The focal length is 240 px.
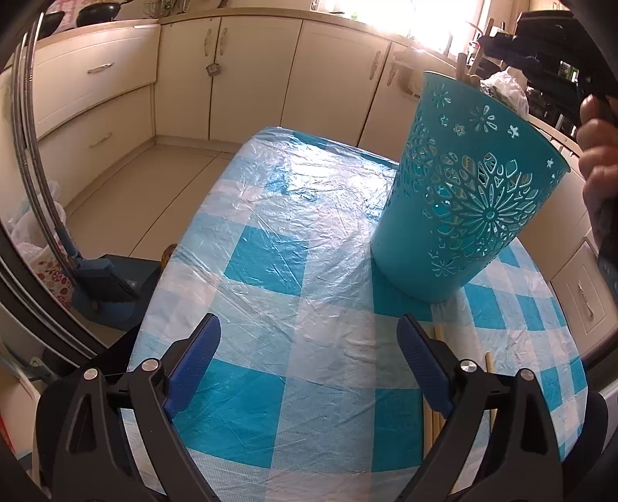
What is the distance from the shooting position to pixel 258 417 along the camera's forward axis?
0.10 meters

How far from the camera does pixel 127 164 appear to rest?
920mm

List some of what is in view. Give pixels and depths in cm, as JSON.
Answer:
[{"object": "teal cut-out plastic bin", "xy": [467, 201], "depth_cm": 11.2}, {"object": "blue-and-white checked tablecloth", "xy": [270, 251], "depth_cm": 18.4}]

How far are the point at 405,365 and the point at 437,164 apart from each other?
132 millimetres

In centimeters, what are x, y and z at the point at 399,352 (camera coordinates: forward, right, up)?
(14.6, 6.5, -7.1)

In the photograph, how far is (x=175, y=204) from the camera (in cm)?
81.5

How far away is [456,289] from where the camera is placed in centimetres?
17.2

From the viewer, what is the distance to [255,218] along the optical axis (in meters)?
0.20

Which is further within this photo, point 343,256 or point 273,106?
point 273,106

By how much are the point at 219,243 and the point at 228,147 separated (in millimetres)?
1121

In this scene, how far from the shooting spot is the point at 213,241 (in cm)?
17.6

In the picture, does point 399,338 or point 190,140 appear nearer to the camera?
point 399,338

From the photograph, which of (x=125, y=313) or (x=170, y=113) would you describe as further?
(x=170, y=113)

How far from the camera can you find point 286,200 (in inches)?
9.10

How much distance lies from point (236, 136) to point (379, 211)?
1.05 metres

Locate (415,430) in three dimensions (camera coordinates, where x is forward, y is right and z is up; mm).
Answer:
(106, 68, -113)

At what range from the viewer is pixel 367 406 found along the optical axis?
0.383ft

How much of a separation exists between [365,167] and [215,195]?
215mm
